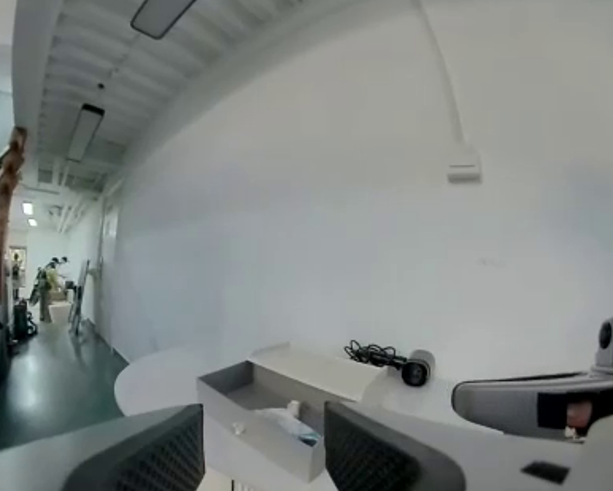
The range from the camera to the point at x=92, y=267 is 2.8 m.
Measured from the camera, the point at x=143, y=321 is 1.6 m away.
Comparing how far the point at x=169, y=134 and the box @ x=254, y=415 are from the camera, the nearer is the box @ x=254, y=415.
From the lens, the point at x=321, y=132 is about 0.9 m away.
The estimated distance from the box @ x=254, y=415 to the point at x=237, y=151 is 1.2 m.
Looking at the point at x=339, y=262 and the point at x=46, y=245, what sits nearer the lens is the point at x=339, y=262.
From the lens, the point at x=237, y=151 is about 1.2 m away.
